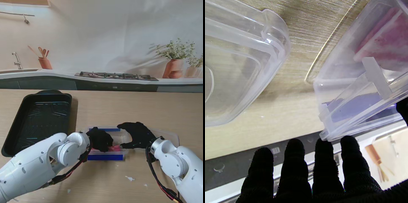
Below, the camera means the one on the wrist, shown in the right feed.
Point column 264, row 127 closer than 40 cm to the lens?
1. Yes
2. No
1
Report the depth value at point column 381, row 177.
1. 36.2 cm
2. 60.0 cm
2
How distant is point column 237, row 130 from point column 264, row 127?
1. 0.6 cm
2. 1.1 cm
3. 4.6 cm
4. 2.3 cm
3
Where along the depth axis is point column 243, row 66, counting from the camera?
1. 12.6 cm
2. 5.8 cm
1
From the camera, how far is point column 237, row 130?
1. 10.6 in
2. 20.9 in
1
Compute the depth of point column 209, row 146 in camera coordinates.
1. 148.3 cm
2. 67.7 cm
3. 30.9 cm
3
